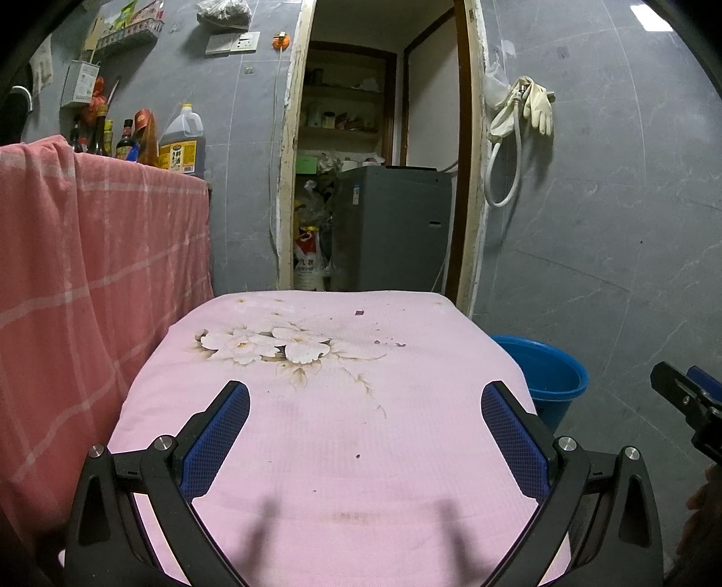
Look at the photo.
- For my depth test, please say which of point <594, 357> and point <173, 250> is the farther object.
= point <594, 357>
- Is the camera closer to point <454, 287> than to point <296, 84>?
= no
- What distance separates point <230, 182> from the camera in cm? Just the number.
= 68.7
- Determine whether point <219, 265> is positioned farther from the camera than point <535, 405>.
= yes
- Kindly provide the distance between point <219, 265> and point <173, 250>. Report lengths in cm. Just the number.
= 36.1
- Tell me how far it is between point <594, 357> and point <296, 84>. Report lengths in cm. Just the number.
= 124.6
